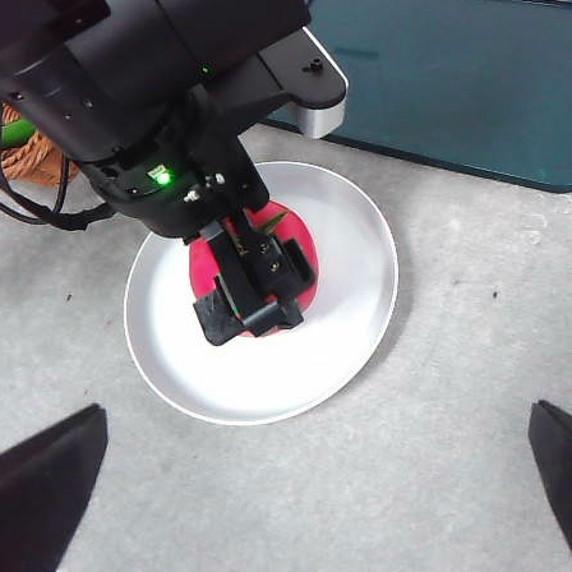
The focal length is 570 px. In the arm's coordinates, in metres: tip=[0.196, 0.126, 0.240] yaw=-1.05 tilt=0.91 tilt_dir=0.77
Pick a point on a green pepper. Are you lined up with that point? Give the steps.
Green pepper: pixel (17, 134)
Spot straight below the gripper: (435, 527)
Error right in the image ≈ -0.297 m
Error up in the image ≈ 0.287 m
Image right, in the arm's axes = (cos(yaw), sin(yaw)) = (cos(-1.05), sin(-1.05)) = (0.498, -0.867)
Image up, in the arm's axes = (-sin(yaw), cos(yaw)) = (0.867, 0.498)
Move = error right × image right + error up × image up = -0.297 × (0.498, -0.867) + 0.287 × (0.867, 0.498) = (0.101, 0.400) m
Goal = tip + move = (0.196, 0.126) + (0.101, 0.400) = (0.297, 0.526) m
Length of the move = √(0.101² + 0.400²) = 0.413 m
Lined up (within 0.02 m)? 0.413 ≥ 0.02, so no
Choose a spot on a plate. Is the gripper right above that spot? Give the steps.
Plate: pixel (321, 350)
Spot straight below the gripper: (435, 527)
Error right in the image ≈ -0.060 m
Error up in the image ≈ 0.102 m
Image right, in the arm's axes = (cos(yaw), sin(yaw)) = (cos(-1.05), sin(-1.05)) = (0.498, -0.867)
Image up, in the arm's axes = (-sin(yaw), cos(yaw)) = (0.867, 0.498)
Move = error right × image right + error up × image up = -0.060 × (0.498, -0.867) + 0.102 × (0.867, 0.498) = (0.059, 0.103) m
Goal = tip + move = (0.196, 0.126) + (0.059, 0.103) = (0.255, 0.229) m
Length of the move = √(0.059² + 0.103²) = 0.119 m
Lined up (within 0.02 m)? 0.119 ≥ 0.02, so no
